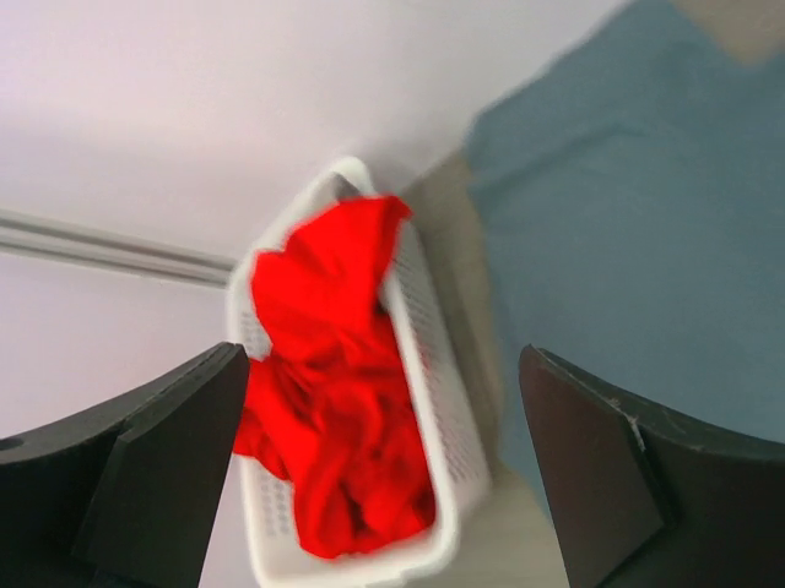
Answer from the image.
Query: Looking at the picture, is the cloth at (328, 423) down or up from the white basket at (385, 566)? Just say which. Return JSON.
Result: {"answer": "up"}
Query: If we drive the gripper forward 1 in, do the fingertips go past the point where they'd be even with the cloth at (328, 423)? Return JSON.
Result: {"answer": false}
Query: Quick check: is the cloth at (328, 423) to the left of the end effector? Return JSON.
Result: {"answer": true}
